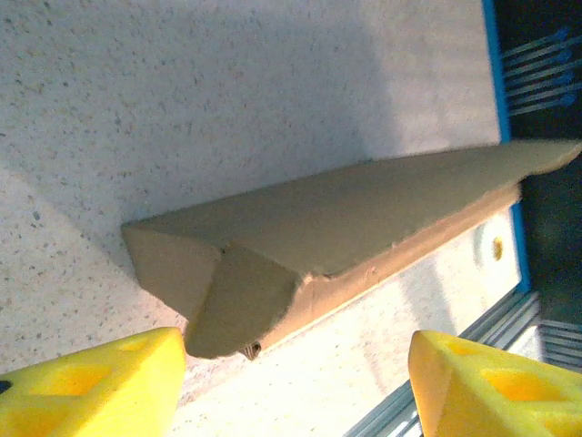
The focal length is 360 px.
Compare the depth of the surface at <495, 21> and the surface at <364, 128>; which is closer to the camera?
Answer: the surface at <364, 128>
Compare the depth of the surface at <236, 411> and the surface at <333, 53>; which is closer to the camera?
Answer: the surface at <236, 411>
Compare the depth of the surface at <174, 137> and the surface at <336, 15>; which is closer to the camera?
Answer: the surface at <174, 137>
